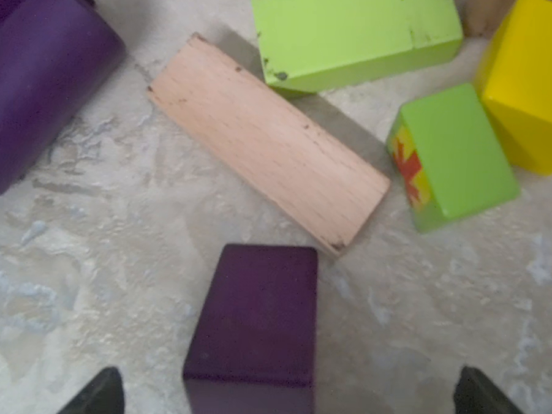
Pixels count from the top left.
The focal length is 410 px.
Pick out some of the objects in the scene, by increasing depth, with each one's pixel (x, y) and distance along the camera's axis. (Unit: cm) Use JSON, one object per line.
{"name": "green cube block", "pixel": [453, 165], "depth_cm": 9.9}
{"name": "natural wooden plank block", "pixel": [324, 186], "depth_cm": 11.4}

